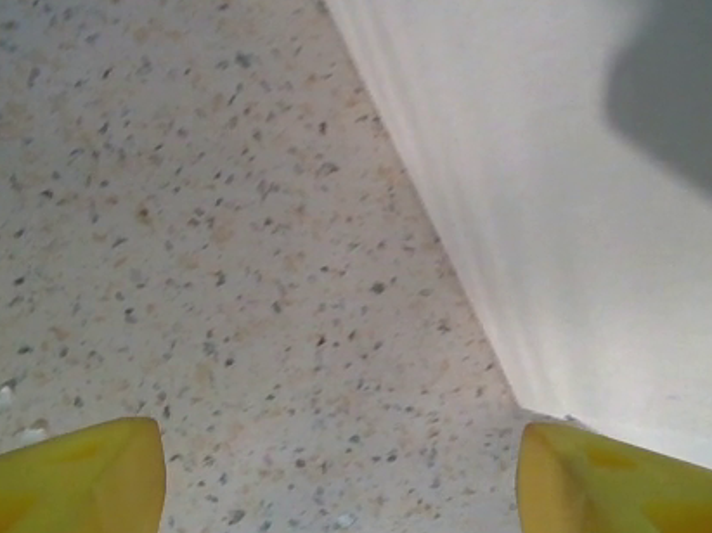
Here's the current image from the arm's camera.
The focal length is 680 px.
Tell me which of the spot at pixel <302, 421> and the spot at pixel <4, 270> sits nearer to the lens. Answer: That would be the spot at pixel <4, 270>.
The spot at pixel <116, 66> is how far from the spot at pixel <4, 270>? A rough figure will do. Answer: ~6cm
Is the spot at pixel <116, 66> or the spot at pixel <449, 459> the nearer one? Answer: That's the spot at pixel <116, 66>.
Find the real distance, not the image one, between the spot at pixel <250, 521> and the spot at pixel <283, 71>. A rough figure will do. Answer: Best guess: 12cm.
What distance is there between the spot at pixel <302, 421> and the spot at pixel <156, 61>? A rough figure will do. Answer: My estimate is 10cm.
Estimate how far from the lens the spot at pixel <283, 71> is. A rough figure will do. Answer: Its depth is about 19cm.
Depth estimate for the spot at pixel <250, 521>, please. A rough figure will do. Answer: Somewhere near 17cm.
